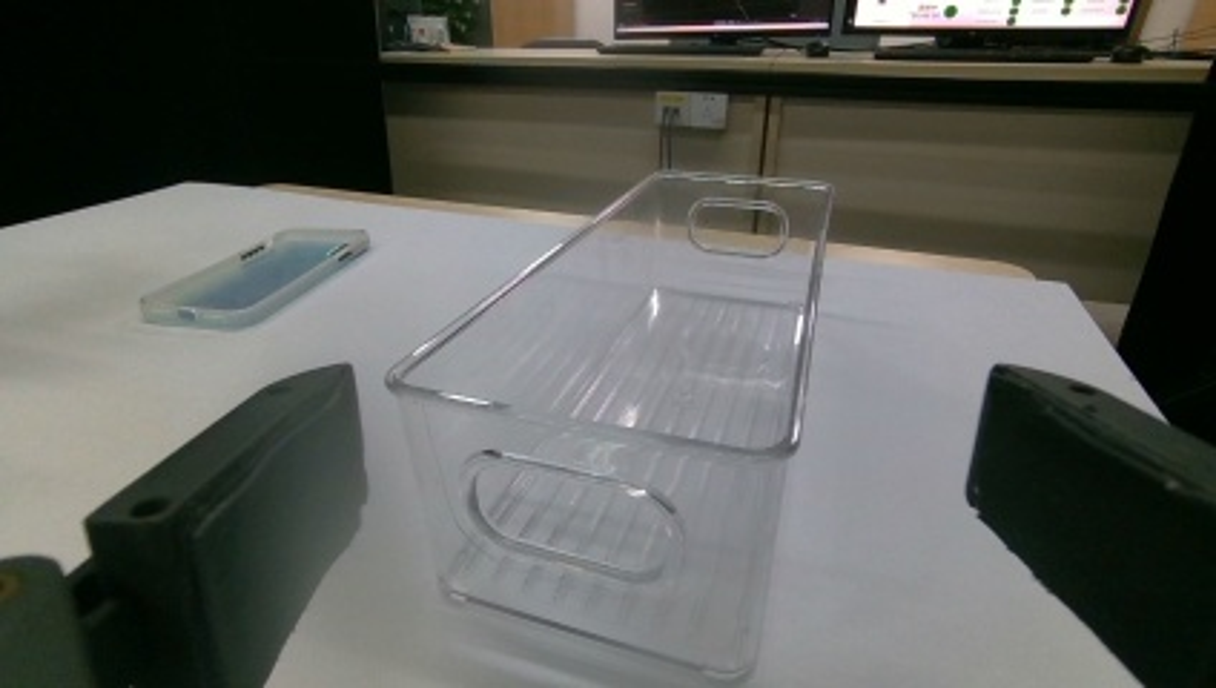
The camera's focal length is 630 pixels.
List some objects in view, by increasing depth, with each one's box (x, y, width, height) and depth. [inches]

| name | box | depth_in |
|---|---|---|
| clear plastic bin | [387, 172, 445, 507] | 5.5 |
| translucent phone case | [141, 229, 229, 101] | 15.7 |
| black keyboard | [875, 46, 235, 17] | 57.3 |
| white power outlet | [654, 92, 74, 37] | 57.9 |
| black keyboard | [597, 43, 166, 14] | 61.8 |

